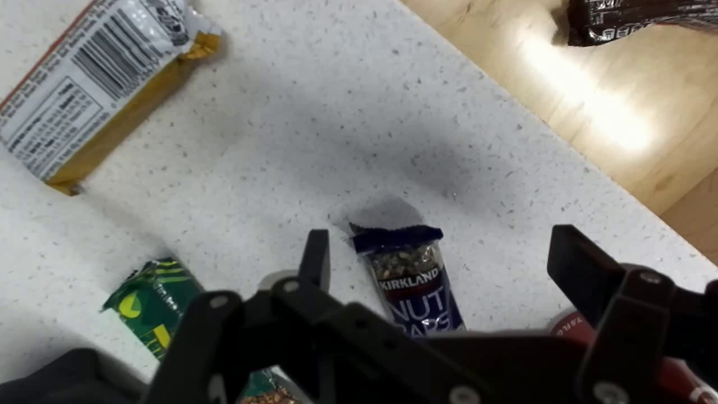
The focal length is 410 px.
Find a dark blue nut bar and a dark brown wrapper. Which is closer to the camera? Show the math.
Dark blue nut bar: pixel (417, 291), depth ≈ 19.9 cm
Dark brown wrapper: pixel (623, 19), depth ≈ 27.9 cm
Compare the depths: 19.9 < 27.9
Closer: dark blue nut bar
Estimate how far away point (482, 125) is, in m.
0.188
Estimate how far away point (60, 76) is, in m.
0.172
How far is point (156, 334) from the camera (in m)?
0.218
